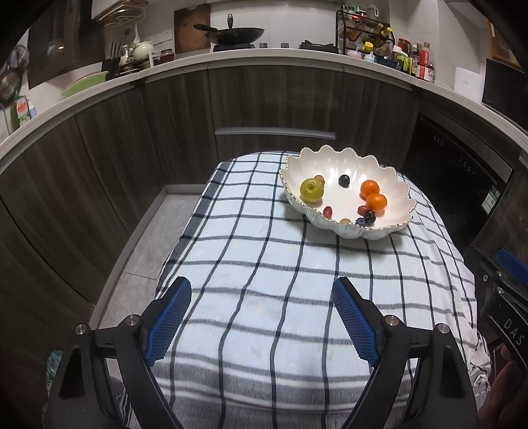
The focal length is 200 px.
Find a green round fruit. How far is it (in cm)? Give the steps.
Position in the image: (312, 189)
Endpoints: (299, 190), (323, 190)
Size in pixels = 323 − 299 = 24 px
Physical size ≈ 4.7 cm
Depth = focal length × physical size ÷ size in pixels = 200 × 4.7 ÷ 24 = 39.2 cm
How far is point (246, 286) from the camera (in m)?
0.281
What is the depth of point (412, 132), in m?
0.715
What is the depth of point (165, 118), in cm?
86.2
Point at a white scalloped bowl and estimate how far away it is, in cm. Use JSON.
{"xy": [327, 163], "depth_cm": 46.3}
